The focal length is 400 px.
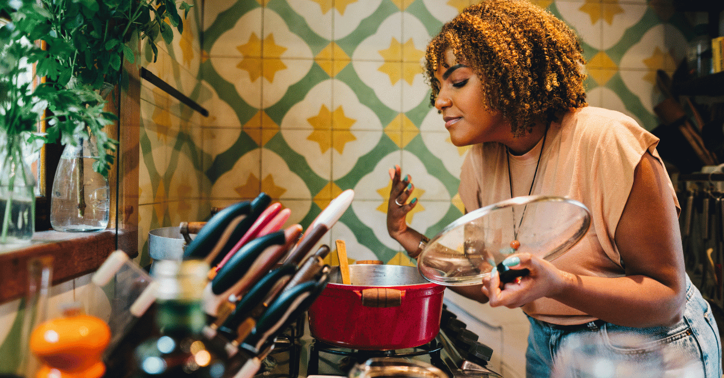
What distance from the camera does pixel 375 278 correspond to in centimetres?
93

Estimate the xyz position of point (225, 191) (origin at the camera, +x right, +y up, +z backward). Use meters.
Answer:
(-0.56, -0.01, -1.65)

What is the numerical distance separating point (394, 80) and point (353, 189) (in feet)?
1.58

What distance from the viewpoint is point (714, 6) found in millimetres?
1667

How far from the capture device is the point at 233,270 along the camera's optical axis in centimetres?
41

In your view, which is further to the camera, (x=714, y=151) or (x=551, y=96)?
(x=714, y=151)

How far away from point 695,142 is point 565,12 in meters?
0.73

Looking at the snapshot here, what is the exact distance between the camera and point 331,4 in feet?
5.41

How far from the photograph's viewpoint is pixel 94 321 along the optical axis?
0.37 metres

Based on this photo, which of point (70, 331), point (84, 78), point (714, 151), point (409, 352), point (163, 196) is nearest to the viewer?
point (70, 331)

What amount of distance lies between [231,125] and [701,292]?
1851mm

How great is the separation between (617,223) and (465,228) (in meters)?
0.37

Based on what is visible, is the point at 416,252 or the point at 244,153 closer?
the point at 416,252

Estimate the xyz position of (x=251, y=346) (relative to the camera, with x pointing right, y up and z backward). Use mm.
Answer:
(-119, -169, -433)

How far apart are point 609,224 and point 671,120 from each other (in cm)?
128

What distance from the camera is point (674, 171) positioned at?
1654 mm

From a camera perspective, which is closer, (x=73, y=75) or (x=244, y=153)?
(x=73, y=75)

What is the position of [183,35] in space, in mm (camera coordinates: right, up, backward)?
(-612, 527, -1381)

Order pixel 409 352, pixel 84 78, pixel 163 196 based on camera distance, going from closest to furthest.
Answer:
pixel 84 78 < pixel 409 352 < pixel 163 196

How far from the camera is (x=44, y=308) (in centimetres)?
40

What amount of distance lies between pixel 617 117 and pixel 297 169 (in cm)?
116

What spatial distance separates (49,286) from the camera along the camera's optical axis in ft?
1.35

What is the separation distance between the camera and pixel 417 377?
455 mm
